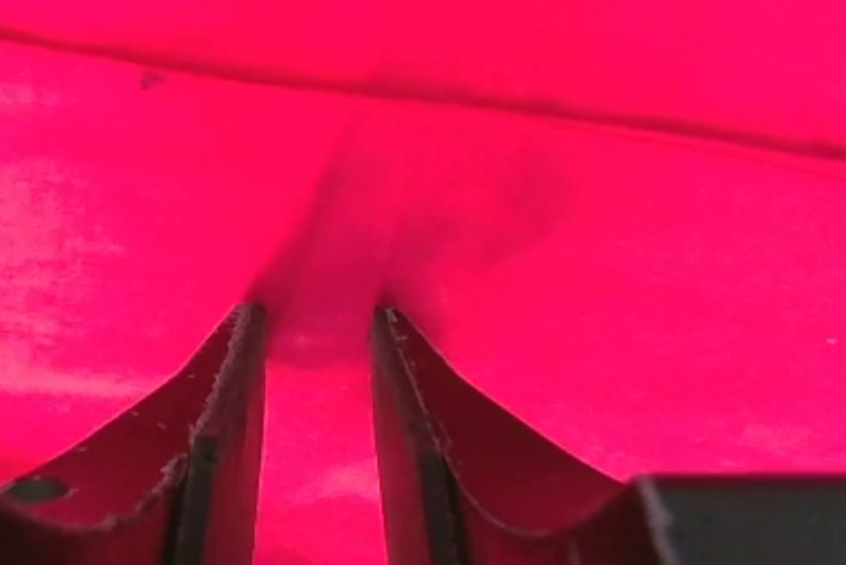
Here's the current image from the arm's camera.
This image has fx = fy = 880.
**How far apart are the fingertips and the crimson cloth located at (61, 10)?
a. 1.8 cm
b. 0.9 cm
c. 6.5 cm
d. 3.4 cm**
c

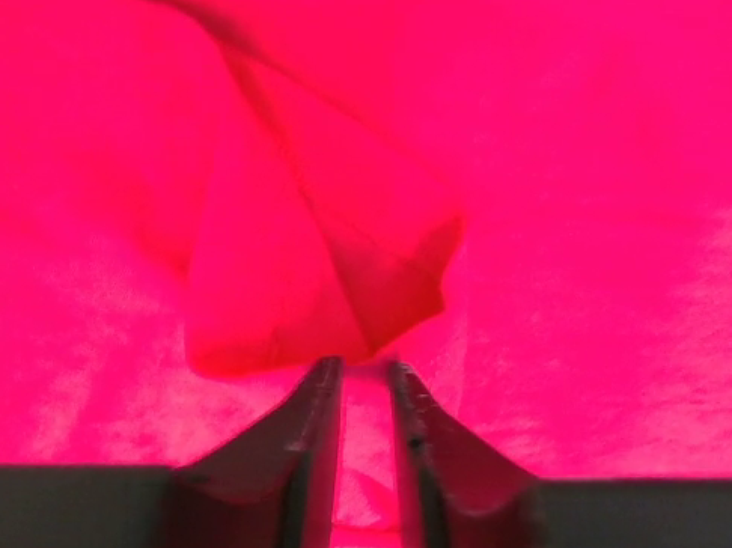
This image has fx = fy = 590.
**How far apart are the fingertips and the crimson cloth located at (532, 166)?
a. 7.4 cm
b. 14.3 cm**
a

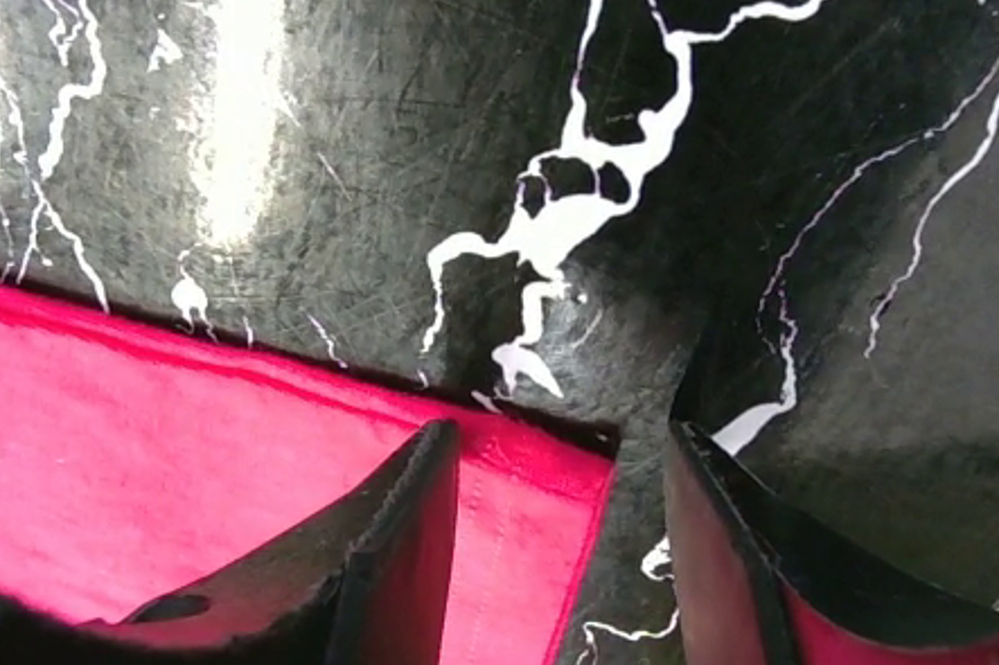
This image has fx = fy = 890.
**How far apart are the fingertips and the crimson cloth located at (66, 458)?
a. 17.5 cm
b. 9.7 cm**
b

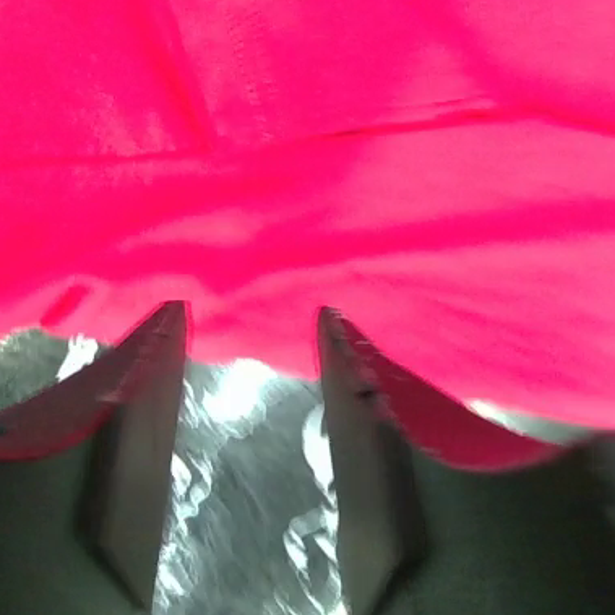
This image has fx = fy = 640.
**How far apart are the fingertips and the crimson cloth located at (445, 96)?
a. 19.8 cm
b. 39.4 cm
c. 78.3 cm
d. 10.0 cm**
d

